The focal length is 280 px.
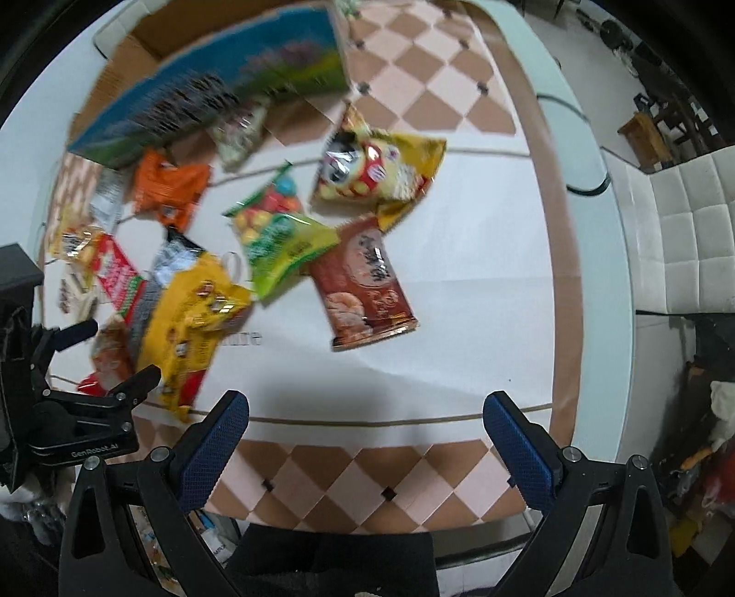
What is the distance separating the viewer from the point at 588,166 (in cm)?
19.1

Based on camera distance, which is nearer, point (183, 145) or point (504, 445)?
point (504, 445)

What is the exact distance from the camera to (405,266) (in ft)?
0.672

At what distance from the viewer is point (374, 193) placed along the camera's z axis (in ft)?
0.615

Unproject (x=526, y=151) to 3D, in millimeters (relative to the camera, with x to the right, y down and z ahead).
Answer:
(142, -142, 193)

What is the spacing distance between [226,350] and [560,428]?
308 mm

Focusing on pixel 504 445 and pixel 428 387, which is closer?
pixel 504 445

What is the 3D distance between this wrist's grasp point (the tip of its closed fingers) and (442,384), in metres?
0.097

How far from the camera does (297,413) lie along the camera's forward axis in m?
0.213

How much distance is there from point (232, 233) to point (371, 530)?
0.305 meters

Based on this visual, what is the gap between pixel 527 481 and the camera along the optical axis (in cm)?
6.6

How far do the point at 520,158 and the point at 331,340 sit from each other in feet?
0.734

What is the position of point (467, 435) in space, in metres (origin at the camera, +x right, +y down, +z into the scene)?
(0.082, 0.103, 0.205)

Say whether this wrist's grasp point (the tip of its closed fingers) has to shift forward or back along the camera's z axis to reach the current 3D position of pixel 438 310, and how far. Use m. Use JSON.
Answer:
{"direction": "forward", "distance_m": 0.075}

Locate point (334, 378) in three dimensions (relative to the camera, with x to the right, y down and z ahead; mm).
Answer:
(-25, 53, 211)

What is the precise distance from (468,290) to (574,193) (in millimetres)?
151

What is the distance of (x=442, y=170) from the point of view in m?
0.200

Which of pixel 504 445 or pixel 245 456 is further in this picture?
pixel 245 456

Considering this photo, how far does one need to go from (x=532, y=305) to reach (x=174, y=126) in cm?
37.9

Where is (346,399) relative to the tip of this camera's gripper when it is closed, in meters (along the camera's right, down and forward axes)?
(-0.018, 0.033, 0.081)

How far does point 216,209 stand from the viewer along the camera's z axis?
217mm

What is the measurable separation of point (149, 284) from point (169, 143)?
163 mm

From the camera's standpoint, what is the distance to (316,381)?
21.2cm

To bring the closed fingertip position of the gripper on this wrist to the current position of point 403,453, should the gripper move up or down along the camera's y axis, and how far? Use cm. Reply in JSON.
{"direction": "down", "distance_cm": 8.2}

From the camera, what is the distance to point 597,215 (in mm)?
191
